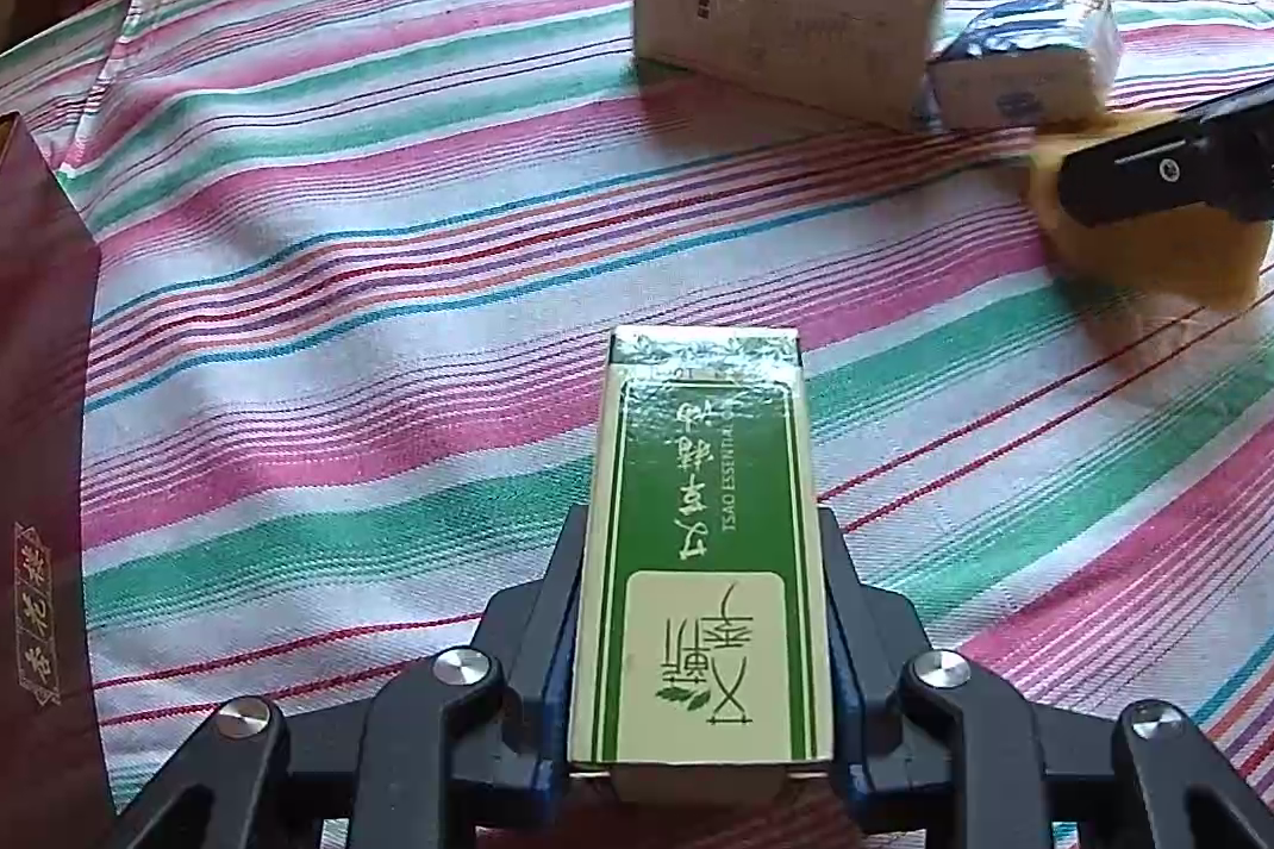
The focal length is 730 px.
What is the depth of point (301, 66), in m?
0.231
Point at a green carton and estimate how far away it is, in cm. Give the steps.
Position in the image: (704, 598)
Opposite edges: (585, 564), (820, 564)
Span in the image = 820 − 585 = 235 px
Physical span ≈ 3.0 cm
Depth = focal length × physical span / span in the image = 730 × 3.0 / 235 = 9.3 cm
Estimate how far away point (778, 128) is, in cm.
21.0
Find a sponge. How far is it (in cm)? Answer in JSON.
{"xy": [1200, 254], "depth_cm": 15.5}
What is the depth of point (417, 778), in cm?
5.8
